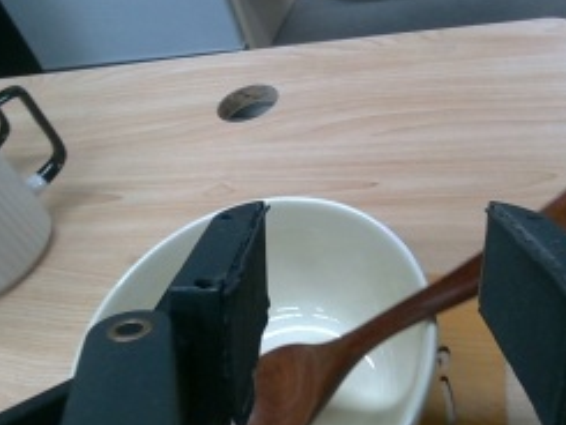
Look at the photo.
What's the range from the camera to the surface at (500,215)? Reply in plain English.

Estimated at 91 mm.

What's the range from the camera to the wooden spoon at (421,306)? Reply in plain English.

Estimated at 146 mm.

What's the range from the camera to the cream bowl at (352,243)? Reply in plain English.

Estimated at 192 mm.

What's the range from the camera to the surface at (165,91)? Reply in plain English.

Estimated at 445 mm.

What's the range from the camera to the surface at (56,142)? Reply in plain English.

Estimated at 351 mm.

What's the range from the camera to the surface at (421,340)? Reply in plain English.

Estimated at 151 mm.

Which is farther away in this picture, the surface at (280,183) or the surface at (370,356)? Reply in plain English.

The surface at (280,183) is the more distant one.

